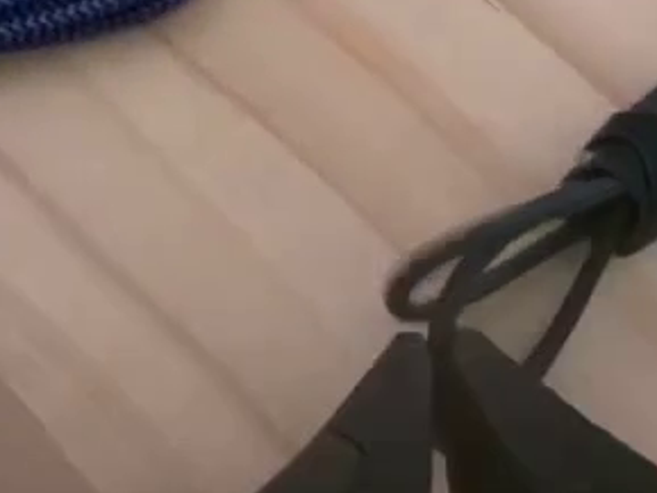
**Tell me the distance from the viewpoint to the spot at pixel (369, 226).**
5.3 inches

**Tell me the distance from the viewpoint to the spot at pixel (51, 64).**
5.8 inches

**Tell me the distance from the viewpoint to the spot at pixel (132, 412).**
5.0 inches

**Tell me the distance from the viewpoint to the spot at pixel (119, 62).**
5.7 inches

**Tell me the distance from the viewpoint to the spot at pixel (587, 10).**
5.7 inches

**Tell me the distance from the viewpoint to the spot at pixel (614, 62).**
5.6 inches

